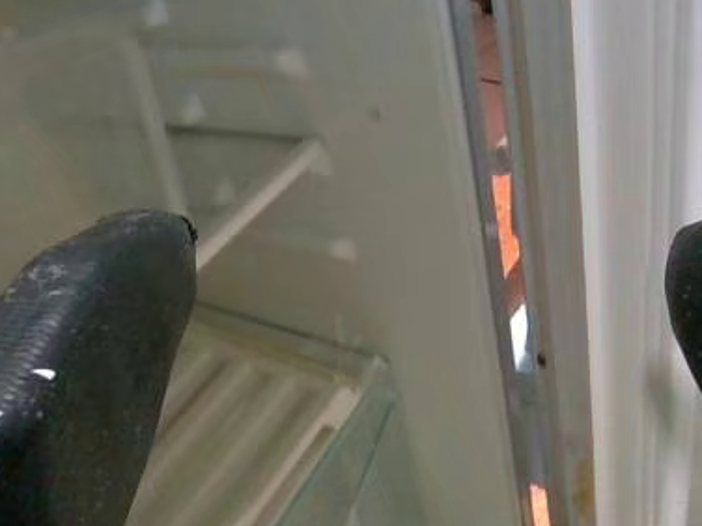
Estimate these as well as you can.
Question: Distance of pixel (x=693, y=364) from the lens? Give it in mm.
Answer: 96

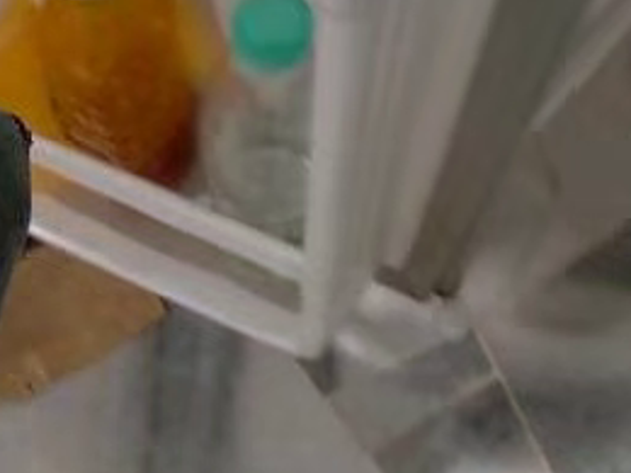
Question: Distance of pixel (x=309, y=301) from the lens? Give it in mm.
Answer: 447

